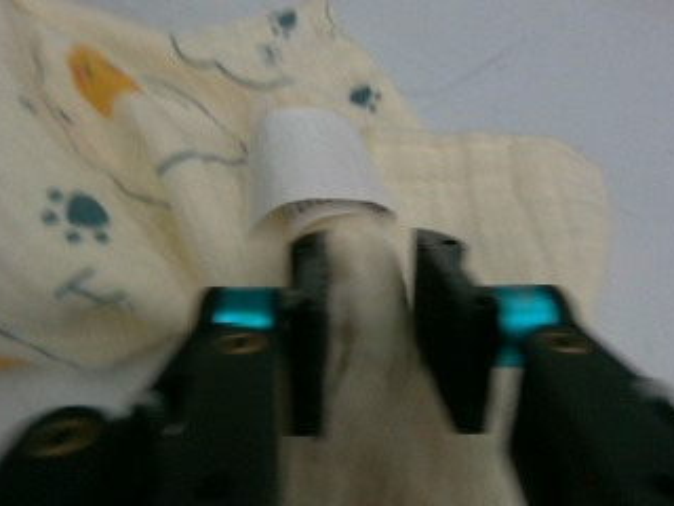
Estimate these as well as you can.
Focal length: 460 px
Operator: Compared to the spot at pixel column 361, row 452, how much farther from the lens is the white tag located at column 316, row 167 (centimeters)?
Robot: 3.5 centimeters.
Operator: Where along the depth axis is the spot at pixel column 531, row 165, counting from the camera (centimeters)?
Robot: 18.5 centimeters.
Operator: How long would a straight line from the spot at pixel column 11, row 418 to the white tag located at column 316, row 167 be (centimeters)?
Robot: 11.6 centimeters.
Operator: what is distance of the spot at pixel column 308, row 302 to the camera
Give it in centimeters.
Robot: 7.8 centimeters.
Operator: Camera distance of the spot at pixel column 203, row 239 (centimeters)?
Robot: 14.9 centimeters.
